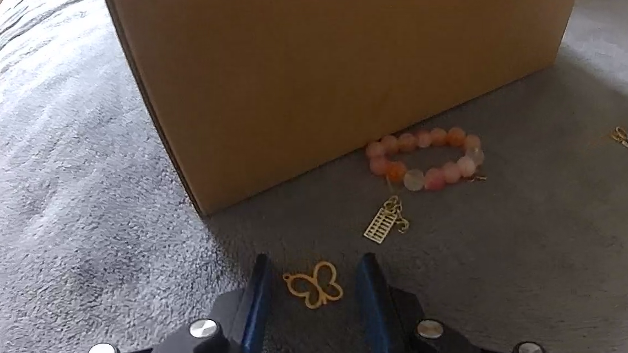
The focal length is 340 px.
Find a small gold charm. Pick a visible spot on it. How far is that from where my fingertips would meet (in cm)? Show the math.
Where the fingertips would meet: at (310, 273), depth ≈ 13.1 cm
Small gold charm: at (324, 297), depth ≈ 11.5 cm
Forward = object depth - fingertip depth = 11.5 - 13.1 = -1.6 cm
Right of the fingertips ≈ 0.5 cm
Down from the fingertips ≈ 0.5 cm
Distance = √(forward² + right² + down²) = √((-1.6)² + 0.5² + 0.5²) = 1.7 cm
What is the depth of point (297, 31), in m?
0.10
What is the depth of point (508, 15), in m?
0.14
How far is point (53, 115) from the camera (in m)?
0.20
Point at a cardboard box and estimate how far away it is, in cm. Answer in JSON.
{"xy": [290, 34], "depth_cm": 10.0}
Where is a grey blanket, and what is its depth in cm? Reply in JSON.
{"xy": [54, 233], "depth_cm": 13.4}
